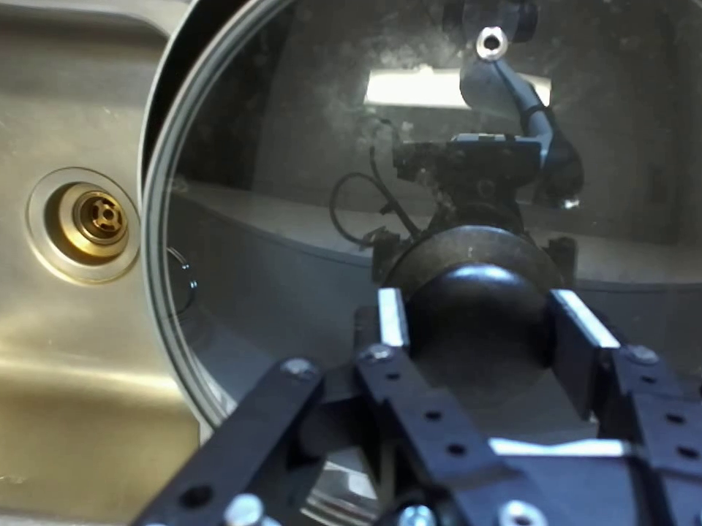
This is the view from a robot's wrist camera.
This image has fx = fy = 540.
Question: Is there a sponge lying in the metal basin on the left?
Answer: No, there isn't.

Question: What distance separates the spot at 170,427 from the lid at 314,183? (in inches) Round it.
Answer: 16 inches.

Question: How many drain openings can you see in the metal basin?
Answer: One.

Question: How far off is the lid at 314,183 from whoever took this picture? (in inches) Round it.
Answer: 8 inches.

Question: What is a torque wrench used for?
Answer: It is used to tighten a bolt or nut to a specific torque.

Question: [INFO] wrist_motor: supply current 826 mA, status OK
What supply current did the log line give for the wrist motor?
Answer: 826 mA.

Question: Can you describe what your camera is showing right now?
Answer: I see a large round glass surface with a metal rim, and it reflects a robot arm and a bright light. To its left is a metal sink with a round drain. My dark gripper fingers reach in from the bottom of the view.

